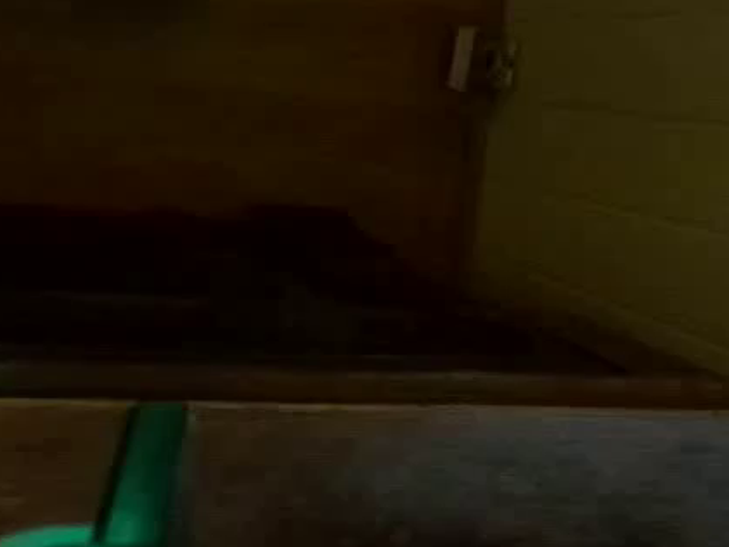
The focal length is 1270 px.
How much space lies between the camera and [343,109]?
1367 millimetres

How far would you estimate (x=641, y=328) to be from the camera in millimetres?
1051

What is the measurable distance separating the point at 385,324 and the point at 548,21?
71.4cm

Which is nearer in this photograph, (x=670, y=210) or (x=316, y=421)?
(x=316, y=421)

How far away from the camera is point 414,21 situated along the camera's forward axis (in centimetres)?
136.9

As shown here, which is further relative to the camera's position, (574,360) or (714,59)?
(714,59)

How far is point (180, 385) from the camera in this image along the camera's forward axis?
0.48 meters

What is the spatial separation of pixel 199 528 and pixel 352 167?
0.92 meters

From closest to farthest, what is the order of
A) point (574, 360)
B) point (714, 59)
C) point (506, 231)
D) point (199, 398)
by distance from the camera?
point (199, 398)
point (574, 360)
point (714, 59)
point (506, 231)

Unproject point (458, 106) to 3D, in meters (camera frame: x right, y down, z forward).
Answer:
(0.101, -0.183, 1.401)

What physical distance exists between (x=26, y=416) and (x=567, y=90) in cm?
85.4

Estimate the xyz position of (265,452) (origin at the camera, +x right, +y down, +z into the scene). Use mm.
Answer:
(-39, 69, 489)

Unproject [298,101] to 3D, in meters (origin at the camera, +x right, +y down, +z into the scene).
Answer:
(-0.071, -0.183, 1.350)

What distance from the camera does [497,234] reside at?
1.35m

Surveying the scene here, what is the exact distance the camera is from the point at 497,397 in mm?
517

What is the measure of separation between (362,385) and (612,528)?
128mm

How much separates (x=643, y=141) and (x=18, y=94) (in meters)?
0.62

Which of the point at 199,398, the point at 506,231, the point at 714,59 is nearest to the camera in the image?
the point at 199,398

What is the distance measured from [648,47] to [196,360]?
2.283 ft

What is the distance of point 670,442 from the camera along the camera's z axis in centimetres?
54.1

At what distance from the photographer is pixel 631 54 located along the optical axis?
3.648 ft

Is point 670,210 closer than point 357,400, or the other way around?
point 357,400

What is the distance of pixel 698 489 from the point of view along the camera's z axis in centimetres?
54.9
